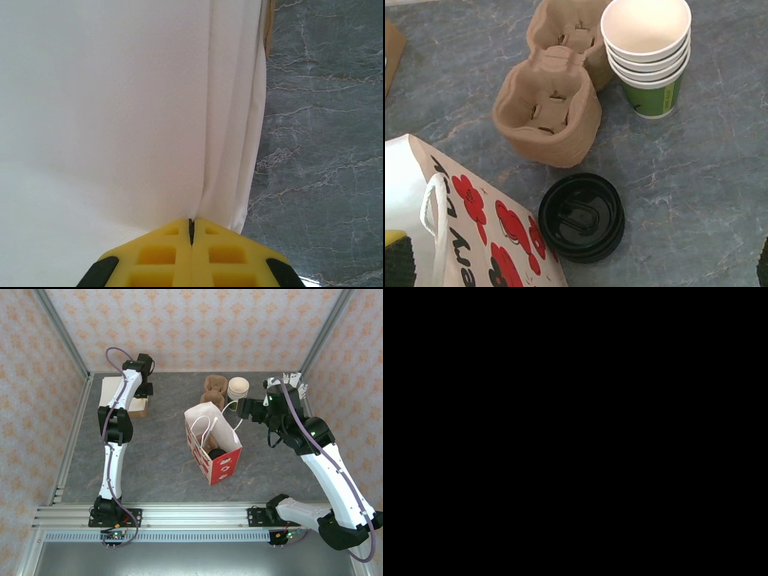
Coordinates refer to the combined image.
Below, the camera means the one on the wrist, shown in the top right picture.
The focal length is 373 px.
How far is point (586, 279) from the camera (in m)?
0.410
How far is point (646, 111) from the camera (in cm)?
47.0
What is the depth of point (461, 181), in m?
0.263
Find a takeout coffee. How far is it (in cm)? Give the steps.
Location: (581, 217)
Endpoints: (562, 178), (602, 259)
Size in pixels = √((602 - 562)² + (259 - 178)²) = 90 px
Actual size ≈ 9.5 cm
Depth = focal length · actual size / size in pixels = 373 · 9.5 / 90 = 39.4 cm
